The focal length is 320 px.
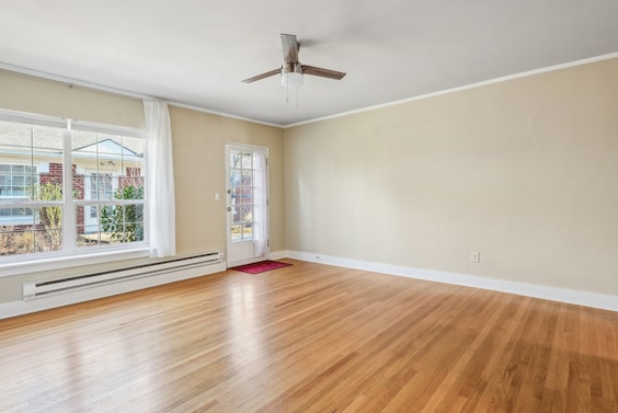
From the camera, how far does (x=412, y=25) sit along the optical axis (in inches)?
109

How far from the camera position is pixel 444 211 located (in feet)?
15.2

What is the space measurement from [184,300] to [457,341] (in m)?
2.98

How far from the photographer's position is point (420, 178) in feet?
15.9

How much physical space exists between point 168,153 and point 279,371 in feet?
11.5

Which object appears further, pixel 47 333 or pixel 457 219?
pixel 457 219

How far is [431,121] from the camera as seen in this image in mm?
4709

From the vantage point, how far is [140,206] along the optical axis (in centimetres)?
457

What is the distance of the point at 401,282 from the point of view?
469 cm

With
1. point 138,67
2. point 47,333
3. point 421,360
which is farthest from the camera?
point 138,67

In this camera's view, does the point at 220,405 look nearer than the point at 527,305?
Yes

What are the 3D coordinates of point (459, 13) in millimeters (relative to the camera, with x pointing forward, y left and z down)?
(2592, -1181, -1521)

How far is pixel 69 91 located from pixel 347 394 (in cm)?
443

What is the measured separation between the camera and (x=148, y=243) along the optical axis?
4.59 m

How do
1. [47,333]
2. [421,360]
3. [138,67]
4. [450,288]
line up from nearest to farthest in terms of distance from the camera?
1. [421,360]
2. [47,333]
3. [138,67]
4. [450,288]

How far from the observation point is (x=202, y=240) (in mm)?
5212

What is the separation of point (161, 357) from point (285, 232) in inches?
169

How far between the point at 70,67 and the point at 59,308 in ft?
8.90

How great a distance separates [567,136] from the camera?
3.76m

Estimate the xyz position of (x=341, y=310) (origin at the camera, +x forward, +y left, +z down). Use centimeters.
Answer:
(355, -34, 113)

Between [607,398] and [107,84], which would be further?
[107,84]

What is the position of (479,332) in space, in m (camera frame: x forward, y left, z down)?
(3.01, -1.54, 1.14)

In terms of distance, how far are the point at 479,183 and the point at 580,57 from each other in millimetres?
1638
